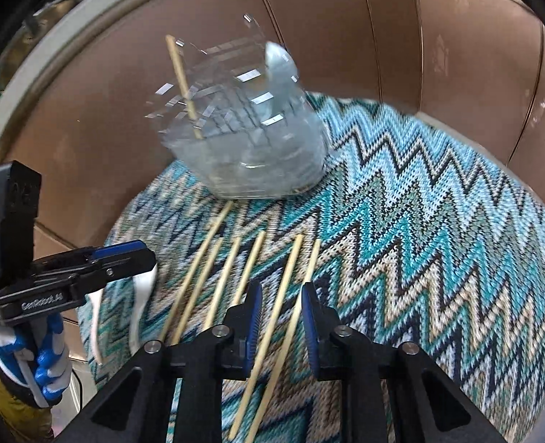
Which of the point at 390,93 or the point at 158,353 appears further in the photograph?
the point at 390,93

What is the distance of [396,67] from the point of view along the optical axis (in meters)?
0.503

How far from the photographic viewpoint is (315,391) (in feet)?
0.418

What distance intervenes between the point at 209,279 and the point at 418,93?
0.980 m

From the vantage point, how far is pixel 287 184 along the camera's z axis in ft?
0.674

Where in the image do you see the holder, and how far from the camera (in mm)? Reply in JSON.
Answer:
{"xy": [247, 130], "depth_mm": 154}

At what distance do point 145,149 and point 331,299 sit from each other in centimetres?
35.6

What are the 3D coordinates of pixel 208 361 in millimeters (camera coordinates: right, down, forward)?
(-21, 45, 60)

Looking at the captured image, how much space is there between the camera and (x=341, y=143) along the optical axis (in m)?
0.244

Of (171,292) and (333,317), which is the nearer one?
(333,317)

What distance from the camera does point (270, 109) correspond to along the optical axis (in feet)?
0.467

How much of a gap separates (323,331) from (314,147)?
15.1cm

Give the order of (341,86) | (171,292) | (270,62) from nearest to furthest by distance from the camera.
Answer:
(270,62) < (171,292) < (341,86)

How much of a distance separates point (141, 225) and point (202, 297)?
174 millimetres

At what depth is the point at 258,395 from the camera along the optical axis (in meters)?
0.137

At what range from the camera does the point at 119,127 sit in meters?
0.269

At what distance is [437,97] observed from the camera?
0.604 m

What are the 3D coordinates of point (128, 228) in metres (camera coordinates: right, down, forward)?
(-0.230, 0.009, 0.301)
